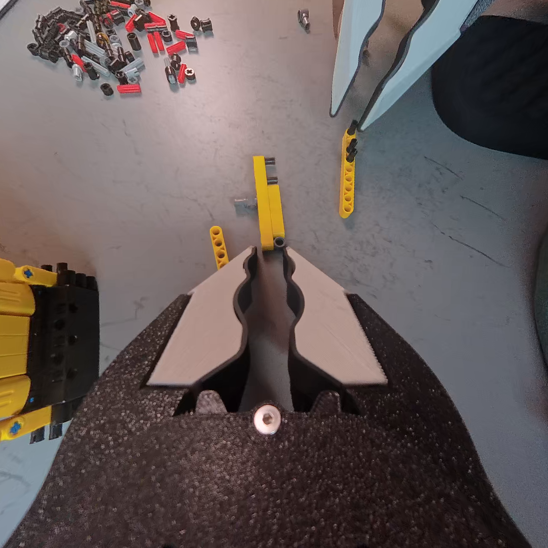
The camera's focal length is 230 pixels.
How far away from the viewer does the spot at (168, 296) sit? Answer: roughly 14.5 cm
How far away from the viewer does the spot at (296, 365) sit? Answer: roughly 7.3 cm
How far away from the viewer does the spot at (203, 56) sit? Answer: roughly 19.1 cm
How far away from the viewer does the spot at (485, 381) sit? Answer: roughly 14.5 cm
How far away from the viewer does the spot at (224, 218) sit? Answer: roughly 16.0 cm
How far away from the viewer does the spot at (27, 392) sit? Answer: roughly 9.8 cm
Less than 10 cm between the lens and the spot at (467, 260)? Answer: no
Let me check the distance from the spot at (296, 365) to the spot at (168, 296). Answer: roughly 10.4 cm
